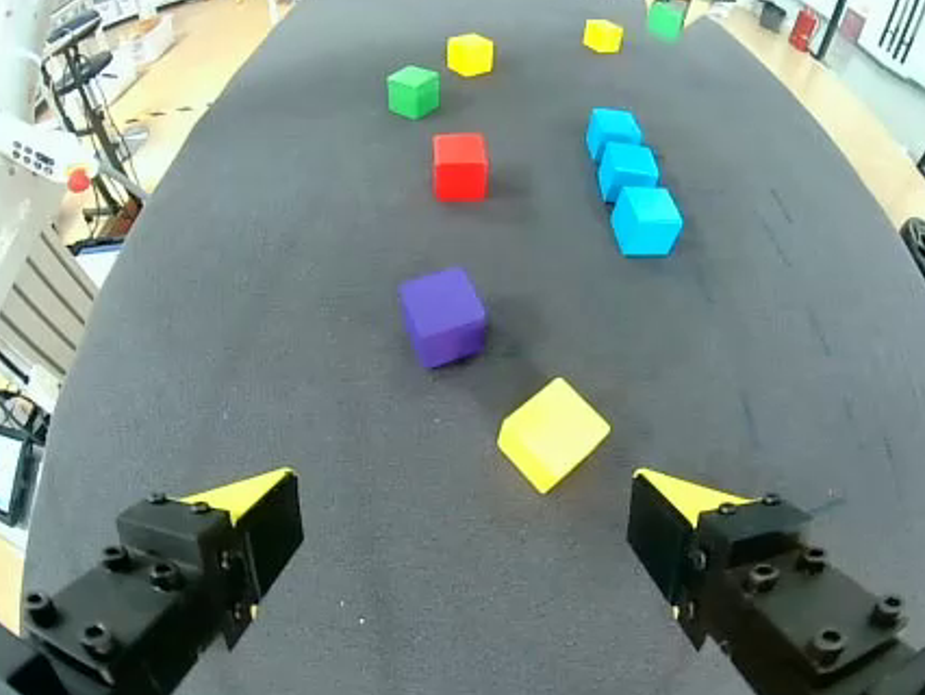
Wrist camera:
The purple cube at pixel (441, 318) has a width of 3 cm.
